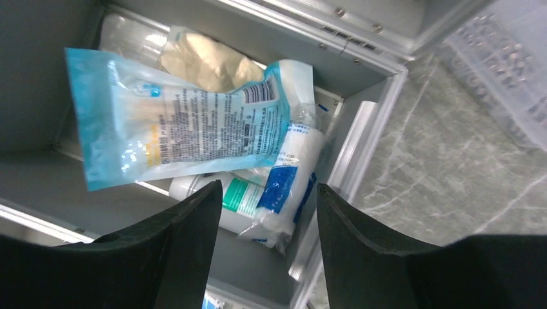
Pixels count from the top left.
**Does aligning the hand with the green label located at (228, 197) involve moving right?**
No.

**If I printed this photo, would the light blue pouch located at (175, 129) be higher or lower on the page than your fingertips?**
The light blue pouch located at (175, 129) is higher in the photo.

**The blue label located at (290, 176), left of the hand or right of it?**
That's right.

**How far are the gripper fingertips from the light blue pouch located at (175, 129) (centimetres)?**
About 9.6 centimetres.

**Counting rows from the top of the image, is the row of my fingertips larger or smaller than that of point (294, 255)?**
The row number is smaller for the fingertips.

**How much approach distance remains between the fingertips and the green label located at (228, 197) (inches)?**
1.4 inches along the approach axis.

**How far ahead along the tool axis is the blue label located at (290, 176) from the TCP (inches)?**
1.5 inches.

